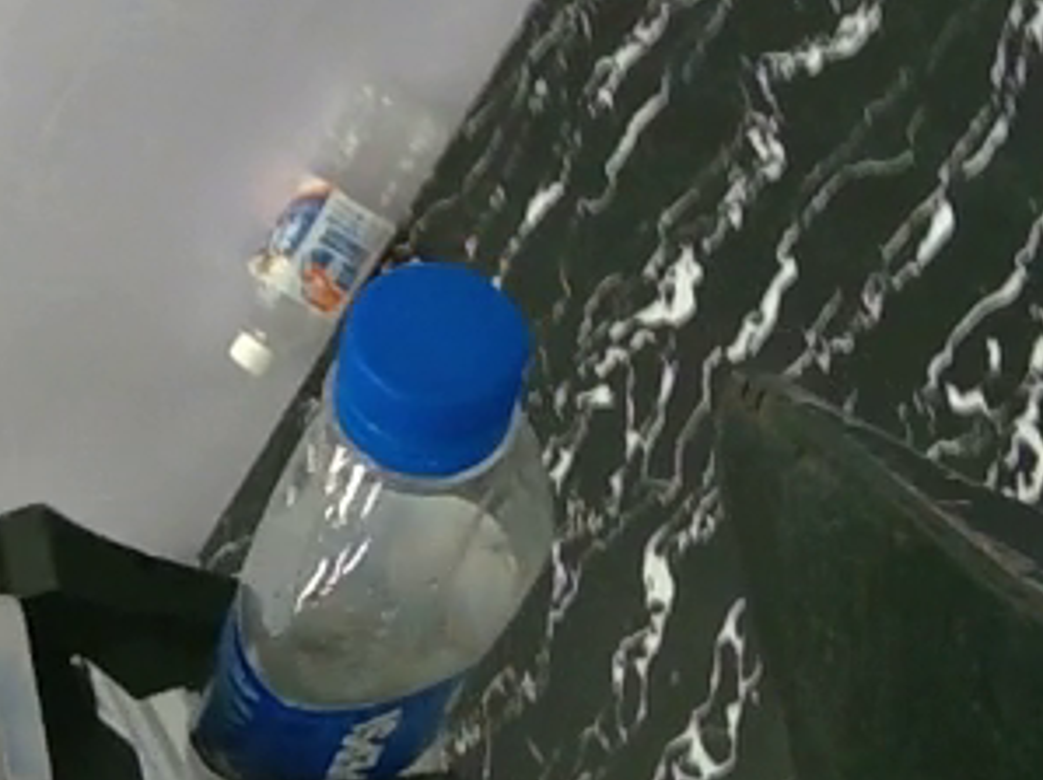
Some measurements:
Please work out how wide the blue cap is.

Looks like 2.8 cm.

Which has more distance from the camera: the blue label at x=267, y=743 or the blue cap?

That's the blue label.

